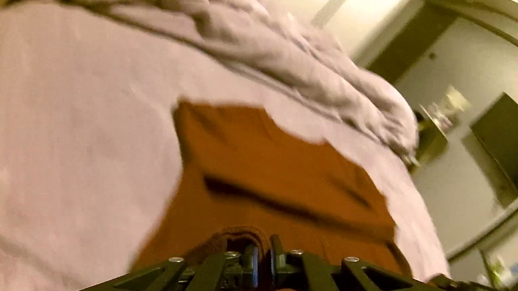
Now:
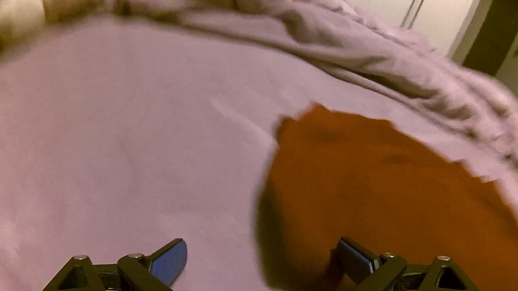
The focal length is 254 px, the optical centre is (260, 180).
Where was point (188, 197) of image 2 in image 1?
[114, 149]
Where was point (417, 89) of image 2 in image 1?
[299, 82]
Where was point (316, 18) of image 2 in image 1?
[222, 18]
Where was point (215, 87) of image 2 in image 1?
[132, 74]
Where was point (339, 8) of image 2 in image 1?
[249, 6]
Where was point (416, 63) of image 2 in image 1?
[302, 61]
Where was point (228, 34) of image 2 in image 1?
[147, 27]
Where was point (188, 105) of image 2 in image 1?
[113, 88]
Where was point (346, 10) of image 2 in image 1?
[256, 8]
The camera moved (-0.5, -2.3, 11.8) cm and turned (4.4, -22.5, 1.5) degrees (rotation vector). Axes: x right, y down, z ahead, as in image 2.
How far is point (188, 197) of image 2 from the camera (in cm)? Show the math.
Same point in image 1: (114, 149)
Lens distortion: too large to triangulate
Depth ≈ 18.1 cm
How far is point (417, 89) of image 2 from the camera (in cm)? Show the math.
Same point in image 1: (299, 82)
Lens distortion: too large to triangulate
Depth ≈ 44.4 cm
